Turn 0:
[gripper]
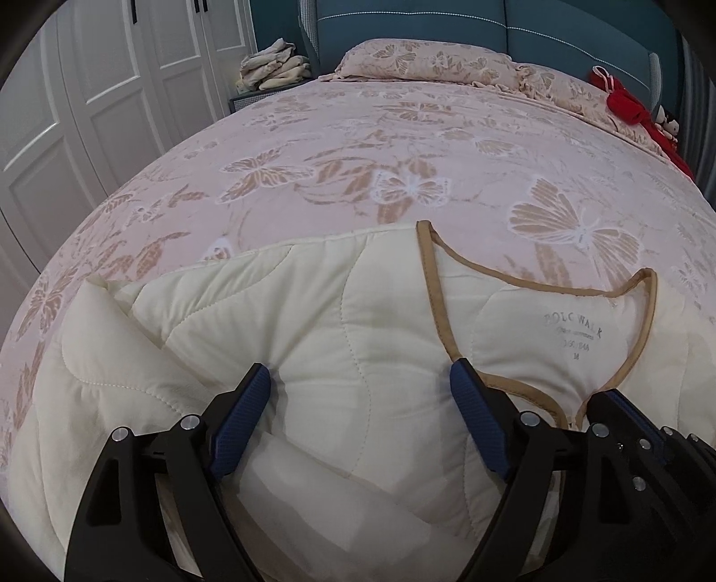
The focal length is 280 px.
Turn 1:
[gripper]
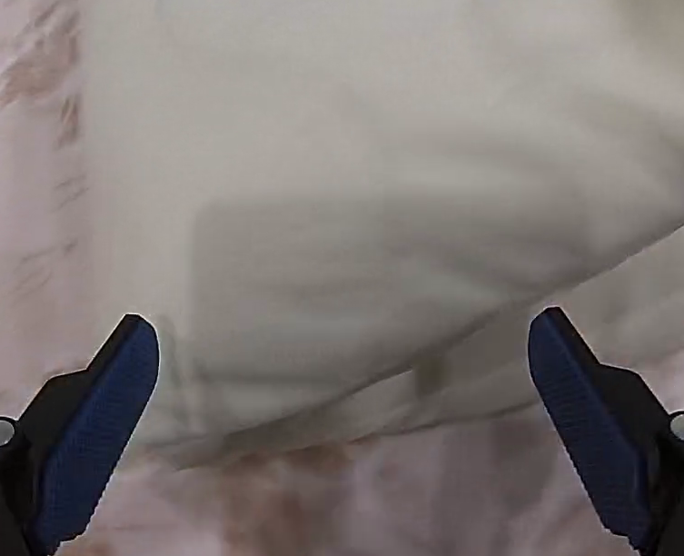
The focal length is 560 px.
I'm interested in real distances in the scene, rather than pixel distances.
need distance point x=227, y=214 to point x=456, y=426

13.4 cm

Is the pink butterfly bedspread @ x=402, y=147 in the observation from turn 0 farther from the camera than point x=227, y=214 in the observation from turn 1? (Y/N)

Y

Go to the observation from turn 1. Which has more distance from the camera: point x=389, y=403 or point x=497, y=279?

point x=389, y=403

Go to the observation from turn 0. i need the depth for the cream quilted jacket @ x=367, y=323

12.8 cm

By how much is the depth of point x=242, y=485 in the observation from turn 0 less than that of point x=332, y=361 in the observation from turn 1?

7.4 cm

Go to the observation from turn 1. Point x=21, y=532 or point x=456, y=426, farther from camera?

point x=456, y=426

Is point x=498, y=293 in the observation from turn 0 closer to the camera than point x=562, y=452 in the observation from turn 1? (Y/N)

Y

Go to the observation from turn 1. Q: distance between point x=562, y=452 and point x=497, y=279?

13.2 cm

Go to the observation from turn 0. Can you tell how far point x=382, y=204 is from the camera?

19.1 cm

